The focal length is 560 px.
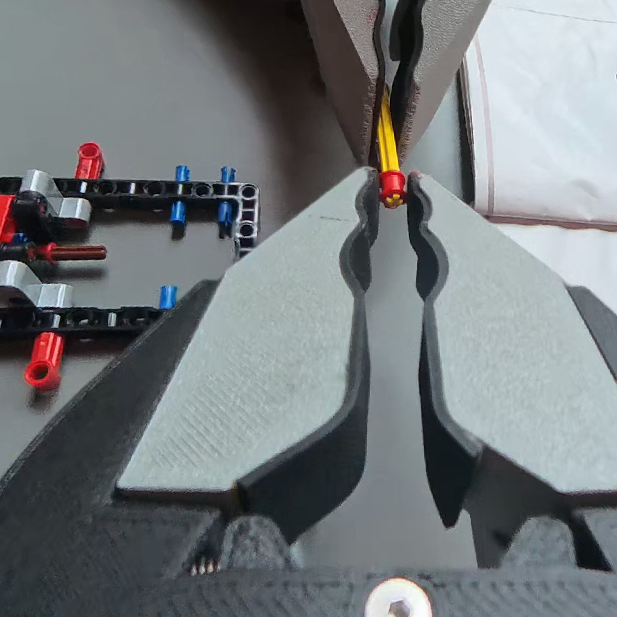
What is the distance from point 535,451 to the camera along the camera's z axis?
0.068 meters

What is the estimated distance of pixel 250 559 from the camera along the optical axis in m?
0.063

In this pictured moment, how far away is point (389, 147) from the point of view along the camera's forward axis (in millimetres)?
152

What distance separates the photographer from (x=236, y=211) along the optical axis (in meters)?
0.207

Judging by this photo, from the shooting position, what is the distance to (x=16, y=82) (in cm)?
23.4

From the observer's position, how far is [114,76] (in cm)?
23.6

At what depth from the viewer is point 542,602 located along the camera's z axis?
52mm
